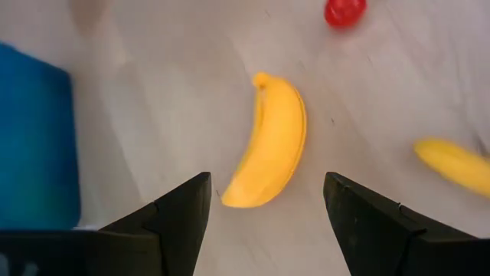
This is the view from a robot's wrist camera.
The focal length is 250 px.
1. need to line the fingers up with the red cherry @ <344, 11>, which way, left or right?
My answer: right.
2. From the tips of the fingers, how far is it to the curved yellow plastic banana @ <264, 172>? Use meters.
I estimate 0.040 m.
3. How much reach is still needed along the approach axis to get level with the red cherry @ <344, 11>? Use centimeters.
Still 6.7 cm.
